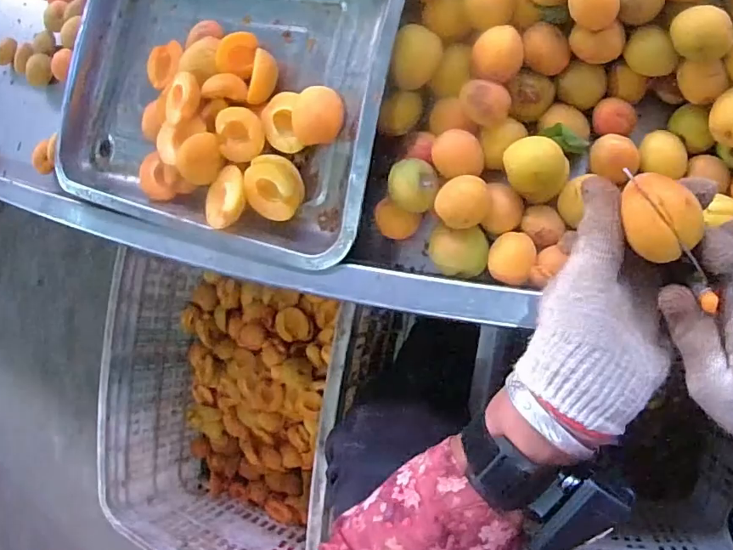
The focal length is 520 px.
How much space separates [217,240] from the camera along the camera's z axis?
1.282 ft

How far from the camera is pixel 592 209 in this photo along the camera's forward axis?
240mm

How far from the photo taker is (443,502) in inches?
10.74

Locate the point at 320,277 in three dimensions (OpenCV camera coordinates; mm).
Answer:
(-33, 3, 372)

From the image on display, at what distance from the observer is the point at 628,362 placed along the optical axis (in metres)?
0.232

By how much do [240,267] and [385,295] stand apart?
11.7 cm

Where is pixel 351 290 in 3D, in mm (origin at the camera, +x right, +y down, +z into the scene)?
(-11, 11, 366)

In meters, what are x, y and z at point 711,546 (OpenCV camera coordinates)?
(0.376, 0.365, 0.485)

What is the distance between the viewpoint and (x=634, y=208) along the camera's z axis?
0.222 m

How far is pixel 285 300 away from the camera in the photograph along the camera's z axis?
768 millimetres

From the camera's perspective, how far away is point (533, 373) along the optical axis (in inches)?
9.91

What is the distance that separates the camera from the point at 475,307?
0.334 meters

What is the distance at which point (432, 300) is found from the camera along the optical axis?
1.136ft
